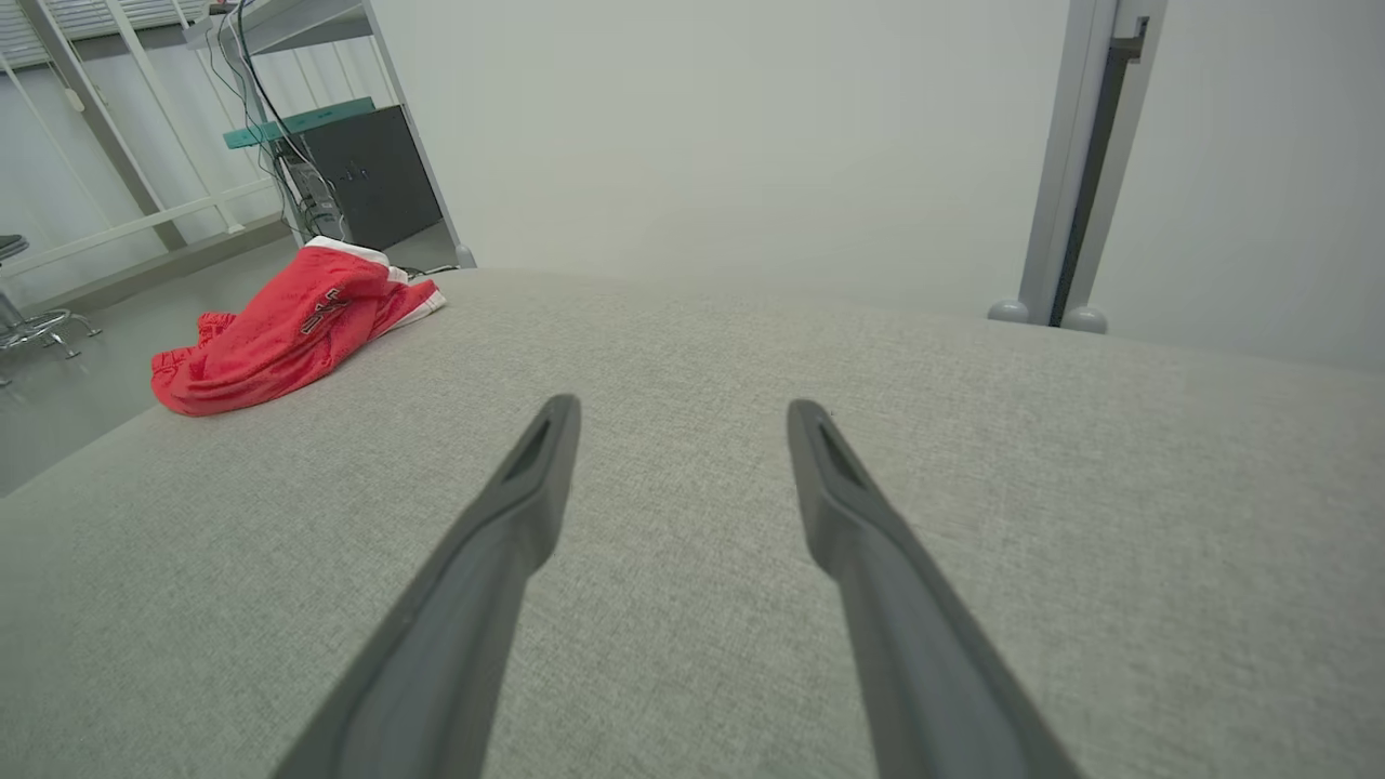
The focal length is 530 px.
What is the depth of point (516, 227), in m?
0.961
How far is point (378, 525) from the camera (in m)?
0.238
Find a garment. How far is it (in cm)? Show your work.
Position in the image: (339, 299)
Edge pixels: (264, 286), (318, 378)
Size in the image = sqrt((318 - 264)^2 + (378 - 286)^2) = 107 px
True size: about 8.1 cm
Distance = focal length * true size / size in the image = 530 * 8.1 / 107 = 40.1 cm
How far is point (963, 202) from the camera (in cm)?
54.7
